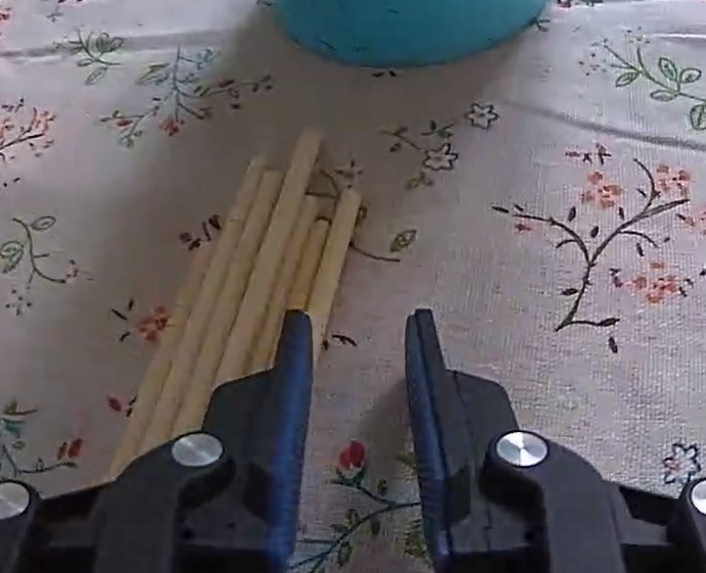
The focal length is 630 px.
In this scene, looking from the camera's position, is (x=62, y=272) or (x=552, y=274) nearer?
(x=552, y=274)

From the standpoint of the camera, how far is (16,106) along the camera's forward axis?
0.21 meters

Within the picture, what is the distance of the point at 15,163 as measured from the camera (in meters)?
0.19

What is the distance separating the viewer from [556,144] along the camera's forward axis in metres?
0.16

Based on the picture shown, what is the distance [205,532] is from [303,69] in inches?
5.96

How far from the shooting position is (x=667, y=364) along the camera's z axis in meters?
0.12

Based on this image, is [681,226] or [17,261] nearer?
[681,226]

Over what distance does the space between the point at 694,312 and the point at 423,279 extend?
63 millimetres

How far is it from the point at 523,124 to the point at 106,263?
120 mm

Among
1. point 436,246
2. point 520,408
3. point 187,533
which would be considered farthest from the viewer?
point 436,246

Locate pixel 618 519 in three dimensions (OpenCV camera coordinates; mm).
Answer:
(34, 32, 74)

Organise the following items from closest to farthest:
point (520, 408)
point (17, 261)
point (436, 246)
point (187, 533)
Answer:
point (187, 533) < point (520, 408) < point (436, 246) < point (17, 261)

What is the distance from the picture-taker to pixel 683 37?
0.17 meters

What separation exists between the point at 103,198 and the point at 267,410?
112 mm

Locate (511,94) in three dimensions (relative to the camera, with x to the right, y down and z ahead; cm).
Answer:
(4.5, -5.3, 16.7)

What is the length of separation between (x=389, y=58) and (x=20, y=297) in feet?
0.42

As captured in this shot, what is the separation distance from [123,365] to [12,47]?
0.559ft

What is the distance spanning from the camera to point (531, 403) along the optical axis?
0.13m

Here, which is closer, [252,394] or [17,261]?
[252,394]

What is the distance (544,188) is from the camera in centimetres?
15.0

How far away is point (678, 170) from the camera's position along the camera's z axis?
0.14 metres

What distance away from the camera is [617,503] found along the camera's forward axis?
0.250 ft

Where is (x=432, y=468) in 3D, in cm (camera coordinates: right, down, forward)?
(1.1, 2.6, 8.5)
